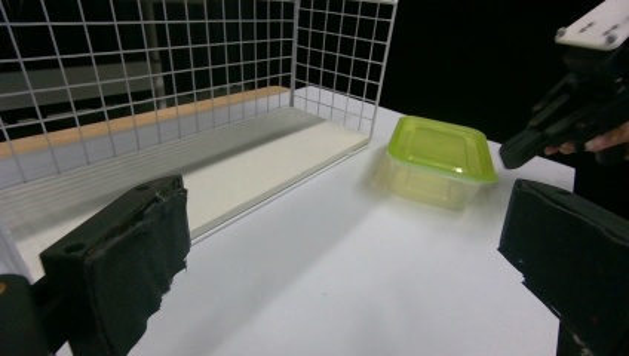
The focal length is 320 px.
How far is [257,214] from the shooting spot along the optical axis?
308 mm

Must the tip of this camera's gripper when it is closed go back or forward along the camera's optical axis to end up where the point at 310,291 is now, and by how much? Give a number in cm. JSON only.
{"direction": "forward", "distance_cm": 12.3}

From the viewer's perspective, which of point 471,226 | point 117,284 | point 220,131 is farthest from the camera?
point 220,131

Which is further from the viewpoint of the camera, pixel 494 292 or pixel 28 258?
pixel 494 292

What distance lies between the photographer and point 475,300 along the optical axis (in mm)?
243

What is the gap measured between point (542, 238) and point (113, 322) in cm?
9.6

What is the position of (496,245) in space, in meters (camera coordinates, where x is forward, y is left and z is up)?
(0.302, -0.173, -0.064)

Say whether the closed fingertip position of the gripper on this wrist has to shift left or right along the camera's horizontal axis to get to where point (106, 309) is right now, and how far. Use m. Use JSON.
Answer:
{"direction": "left", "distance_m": 0.049}

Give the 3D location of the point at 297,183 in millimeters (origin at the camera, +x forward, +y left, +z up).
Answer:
(356, 17, -6)

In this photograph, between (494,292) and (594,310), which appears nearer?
(594,310)

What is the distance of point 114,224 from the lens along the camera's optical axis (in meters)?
0.063

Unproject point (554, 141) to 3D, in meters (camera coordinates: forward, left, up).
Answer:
(0.304, -0.230, 0.034)

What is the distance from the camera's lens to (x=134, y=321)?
67 millimetres

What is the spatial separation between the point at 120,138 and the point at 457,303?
39.5 centimetres

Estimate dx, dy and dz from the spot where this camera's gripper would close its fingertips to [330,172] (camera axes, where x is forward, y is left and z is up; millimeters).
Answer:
(280, -10, 12)

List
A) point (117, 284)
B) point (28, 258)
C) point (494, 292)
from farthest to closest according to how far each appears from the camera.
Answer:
point (494, 292)
point (28, 258)
point (117, 284)

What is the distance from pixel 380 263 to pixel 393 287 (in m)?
0.026

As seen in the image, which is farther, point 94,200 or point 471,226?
point 471,226

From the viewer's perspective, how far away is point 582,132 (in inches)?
11.43

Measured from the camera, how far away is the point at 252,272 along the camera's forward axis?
0.246 metres

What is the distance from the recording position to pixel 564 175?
44.8cm

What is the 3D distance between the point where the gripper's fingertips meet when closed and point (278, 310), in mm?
139

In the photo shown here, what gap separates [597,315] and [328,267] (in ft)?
0.666

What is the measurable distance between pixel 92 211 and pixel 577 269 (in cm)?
30.8

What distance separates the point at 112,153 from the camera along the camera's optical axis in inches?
13.83

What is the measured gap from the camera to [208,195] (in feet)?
0.989

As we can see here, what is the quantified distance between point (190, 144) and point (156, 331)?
0.238m
